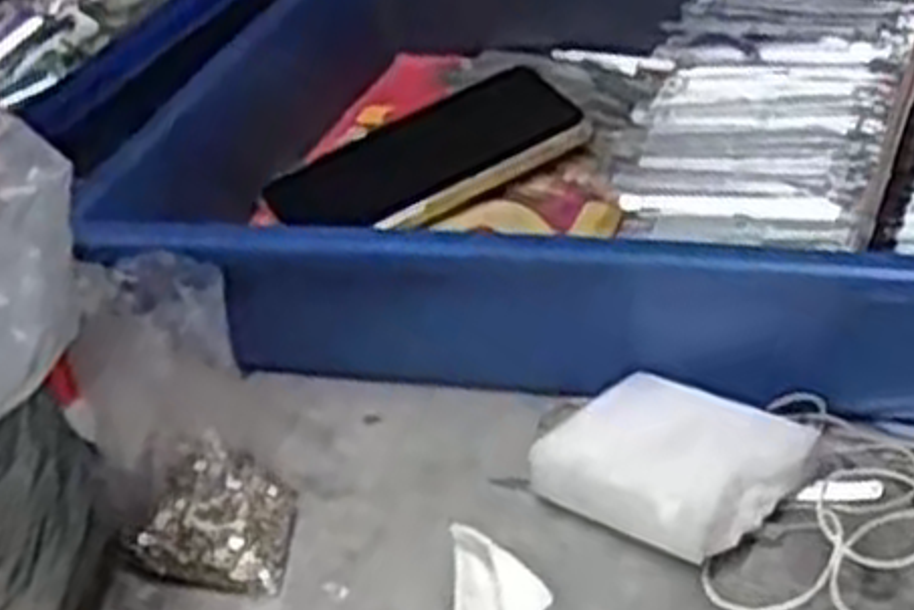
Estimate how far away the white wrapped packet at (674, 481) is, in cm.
54.1
